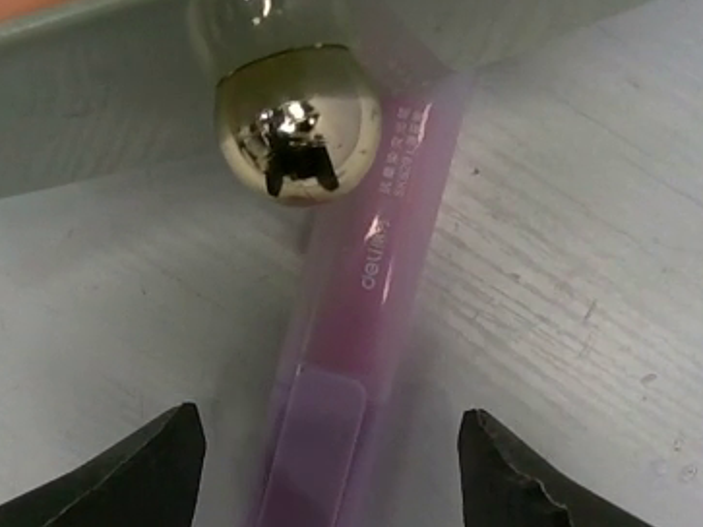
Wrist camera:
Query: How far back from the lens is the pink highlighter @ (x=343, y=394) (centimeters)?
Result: 14 centimeters.
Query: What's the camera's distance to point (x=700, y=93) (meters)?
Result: 0.16 meters.
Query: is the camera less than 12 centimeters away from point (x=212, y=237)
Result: No.
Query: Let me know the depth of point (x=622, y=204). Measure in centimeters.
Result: 16 centimeters.
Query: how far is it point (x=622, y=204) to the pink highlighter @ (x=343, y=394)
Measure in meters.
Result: 0.07 meters.
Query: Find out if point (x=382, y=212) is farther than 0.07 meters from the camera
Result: Yes.
